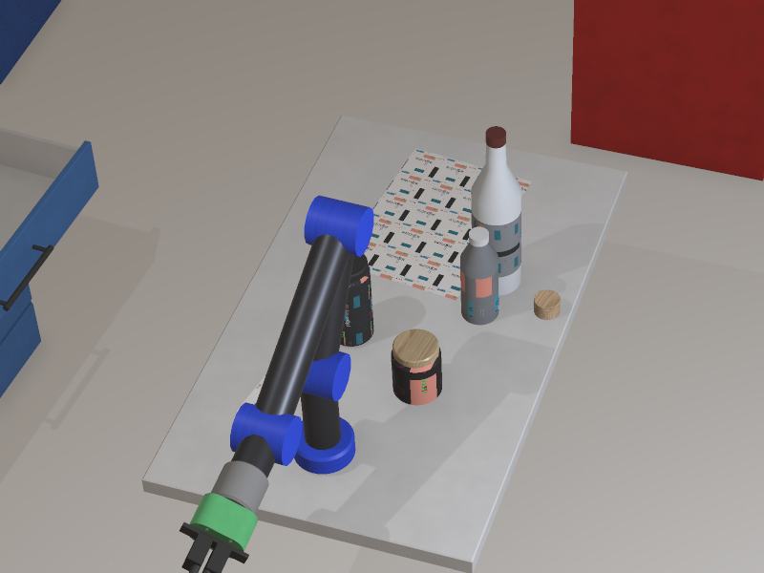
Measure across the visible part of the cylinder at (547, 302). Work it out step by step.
Actual span ≈ 4.6 cm
Endpoints: (547, 289), (547, 319)
Span in pixels = 319 − 289 = 30 px
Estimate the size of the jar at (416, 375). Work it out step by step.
Actual span ≈ 11.1 cm
Endpoints: (414, 329), (418, 404)
Span in pixels = √((418 − 414)² + (404 − 329)²) = 75 px
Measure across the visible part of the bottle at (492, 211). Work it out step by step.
Actual span ≈ 7.4 cm
Endpoints: (471, 211), (520, 211)
Span in pixels = 520 − 471 = 49 px
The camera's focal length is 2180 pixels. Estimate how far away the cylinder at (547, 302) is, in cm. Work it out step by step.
Depth = focal length × actual span / span in pixels = 2180 × 4.6 / 30 = 334.3 cm
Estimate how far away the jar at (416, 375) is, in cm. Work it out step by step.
Depth = focal length × actual span / span in pixels = 2180 × 11.1 / 75 = 322.6 cm
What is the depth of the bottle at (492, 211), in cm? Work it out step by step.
Depth = focal length × actual span / span in pixels = 2180 × 7.4 / 49 = 329.2 cm
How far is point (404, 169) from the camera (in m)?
3.597
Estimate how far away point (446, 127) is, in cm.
475.1
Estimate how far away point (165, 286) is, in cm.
444.0
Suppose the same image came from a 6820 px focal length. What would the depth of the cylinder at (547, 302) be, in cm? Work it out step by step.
Depth = focal length × actual span / span in pixels = 6820 × 4.6 / 30 = 1045.7 cm
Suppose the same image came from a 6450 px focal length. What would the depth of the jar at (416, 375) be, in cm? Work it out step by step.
Depth = focal length × actual span / span in pixels = 6450 × 11.1 / 75 = 954.6 cm
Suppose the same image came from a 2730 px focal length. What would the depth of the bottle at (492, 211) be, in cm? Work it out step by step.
Depth = focal length × actual span / span in pixels = 2730 × 7.4 / 49 = 412.3 cm
